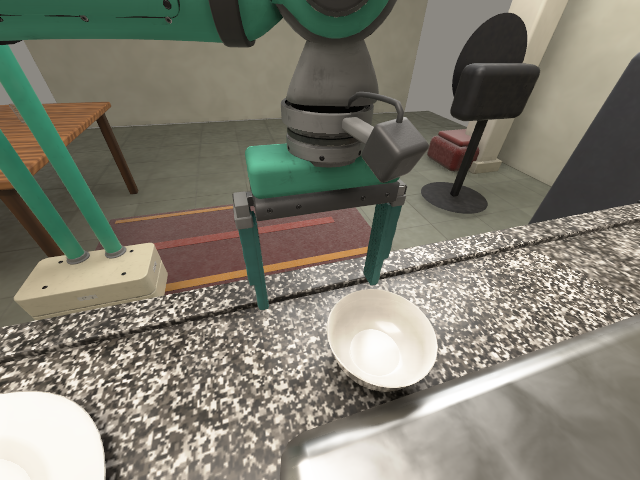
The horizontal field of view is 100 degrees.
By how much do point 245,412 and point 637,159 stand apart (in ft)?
5.131

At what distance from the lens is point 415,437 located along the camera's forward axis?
24.8 centimetres

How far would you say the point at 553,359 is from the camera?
31.3 centimetres

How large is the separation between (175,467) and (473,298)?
1.345ft

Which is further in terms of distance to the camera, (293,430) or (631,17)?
(631,17)

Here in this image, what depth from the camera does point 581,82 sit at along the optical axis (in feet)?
7.782

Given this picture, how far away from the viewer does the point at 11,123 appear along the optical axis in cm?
157.6

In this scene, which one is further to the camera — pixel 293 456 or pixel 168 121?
pixel 168 121

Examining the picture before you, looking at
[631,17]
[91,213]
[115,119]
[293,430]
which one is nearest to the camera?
[293,430]

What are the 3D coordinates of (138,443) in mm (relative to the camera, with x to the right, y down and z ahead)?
(-171, 192, 254)

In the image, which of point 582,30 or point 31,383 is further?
point 582,30

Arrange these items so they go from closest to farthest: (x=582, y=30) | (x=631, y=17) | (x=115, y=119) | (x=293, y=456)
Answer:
(x=293, y=456)
(x=631, y=17)
(x=582, y=30)
(x=115, y=119)

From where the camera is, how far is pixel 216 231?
6.491ft

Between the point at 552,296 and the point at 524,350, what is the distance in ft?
0.428

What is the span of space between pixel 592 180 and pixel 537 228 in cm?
101.1

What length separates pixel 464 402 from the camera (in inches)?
10.71

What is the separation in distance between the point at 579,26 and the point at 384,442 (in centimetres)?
362.4

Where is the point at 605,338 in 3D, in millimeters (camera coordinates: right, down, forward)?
(356, 123, 337)

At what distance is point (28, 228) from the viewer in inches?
46.87

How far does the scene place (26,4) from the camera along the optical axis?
0.470 feet

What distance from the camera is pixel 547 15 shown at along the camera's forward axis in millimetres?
2153

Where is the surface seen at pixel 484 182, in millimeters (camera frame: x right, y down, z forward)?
(1695, -592, 2781)

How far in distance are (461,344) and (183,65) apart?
4.578 meters
